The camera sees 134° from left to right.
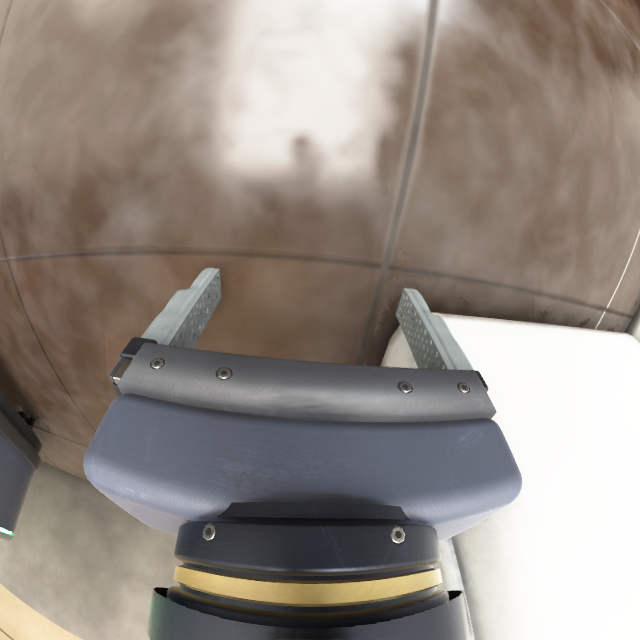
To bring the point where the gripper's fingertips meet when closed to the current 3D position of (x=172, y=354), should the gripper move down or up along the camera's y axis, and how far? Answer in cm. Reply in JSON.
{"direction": "down", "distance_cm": 2.7}

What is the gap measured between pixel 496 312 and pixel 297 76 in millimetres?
242

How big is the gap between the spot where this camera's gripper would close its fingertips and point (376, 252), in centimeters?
5.4

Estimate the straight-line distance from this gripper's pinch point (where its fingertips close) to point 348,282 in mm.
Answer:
38

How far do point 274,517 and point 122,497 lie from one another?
0.115ft

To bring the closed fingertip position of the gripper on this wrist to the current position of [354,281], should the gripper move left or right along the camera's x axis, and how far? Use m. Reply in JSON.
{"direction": "right", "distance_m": 0.029}

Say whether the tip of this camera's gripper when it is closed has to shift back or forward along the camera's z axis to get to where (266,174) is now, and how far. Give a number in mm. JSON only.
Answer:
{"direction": "back", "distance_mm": 19}

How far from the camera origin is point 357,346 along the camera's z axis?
0.738 ft

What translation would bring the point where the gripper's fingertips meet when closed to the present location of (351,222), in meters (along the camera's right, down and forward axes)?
(0.025, -0.044, 0.002)

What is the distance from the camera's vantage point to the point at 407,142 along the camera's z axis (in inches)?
5.34

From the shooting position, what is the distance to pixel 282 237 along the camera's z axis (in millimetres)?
168

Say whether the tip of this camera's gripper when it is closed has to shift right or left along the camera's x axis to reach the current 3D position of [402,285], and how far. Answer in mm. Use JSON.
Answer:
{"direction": "right", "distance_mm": 66}

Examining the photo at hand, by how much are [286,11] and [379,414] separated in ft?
0.661

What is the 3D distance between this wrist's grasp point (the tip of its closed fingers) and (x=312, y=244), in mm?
33

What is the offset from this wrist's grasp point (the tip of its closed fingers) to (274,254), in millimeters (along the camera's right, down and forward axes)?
(-25, -26, 11)

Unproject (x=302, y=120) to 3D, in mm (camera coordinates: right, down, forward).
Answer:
(-10, -113, 126)

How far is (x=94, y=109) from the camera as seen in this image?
0.096 m

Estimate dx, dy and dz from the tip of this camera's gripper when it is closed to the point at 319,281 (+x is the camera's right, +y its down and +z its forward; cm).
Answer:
(0.5, -0.9, 2.5)

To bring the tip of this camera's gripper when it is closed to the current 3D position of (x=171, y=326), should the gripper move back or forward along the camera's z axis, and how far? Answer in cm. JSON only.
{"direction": "back", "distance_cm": 6.1}

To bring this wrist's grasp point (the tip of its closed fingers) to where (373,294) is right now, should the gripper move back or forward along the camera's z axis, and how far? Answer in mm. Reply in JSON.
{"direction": "forward", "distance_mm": 34}
